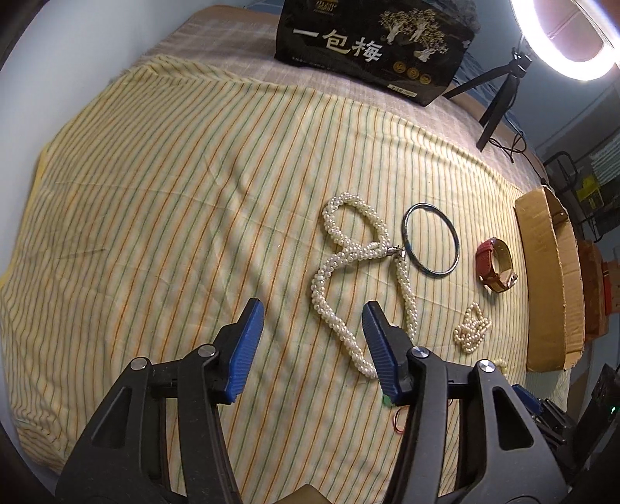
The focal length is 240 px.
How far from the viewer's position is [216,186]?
160 mm

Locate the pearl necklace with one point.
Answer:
(364,279)

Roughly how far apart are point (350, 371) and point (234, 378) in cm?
10.3

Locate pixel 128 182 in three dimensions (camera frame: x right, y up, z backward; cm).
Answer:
(-14.1, 4.8, -14.0)

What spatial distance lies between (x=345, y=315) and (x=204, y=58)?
32.7 cm

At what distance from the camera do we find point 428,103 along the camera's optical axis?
0.921ft

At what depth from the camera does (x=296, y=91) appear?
0.691 ft

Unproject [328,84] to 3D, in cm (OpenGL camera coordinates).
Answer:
(2.1, 19.0, -23.8)

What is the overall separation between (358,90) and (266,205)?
20.5cm

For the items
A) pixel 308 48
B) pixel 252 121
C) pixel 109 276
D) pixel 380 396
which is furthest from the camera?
pixel 308 48

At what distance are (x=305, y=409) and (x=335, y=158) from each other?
0.642 ft

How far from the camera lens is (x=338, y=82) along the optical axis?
24.6 centimetres

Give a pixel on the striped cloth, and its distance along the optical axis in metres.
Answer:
[155,194], 0.145 metres

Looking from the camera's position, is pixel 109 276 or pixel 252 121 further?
pixel 252 121

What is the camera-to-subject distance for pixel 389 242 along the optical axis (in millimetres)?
182

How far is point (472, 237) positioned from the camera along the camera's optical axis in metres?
0.214

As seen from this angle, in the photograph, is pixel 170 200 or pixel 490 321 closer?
pixel 170 200

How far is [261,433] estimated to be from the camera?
0.117m

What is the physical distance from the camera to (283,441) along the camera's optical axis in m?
0.118
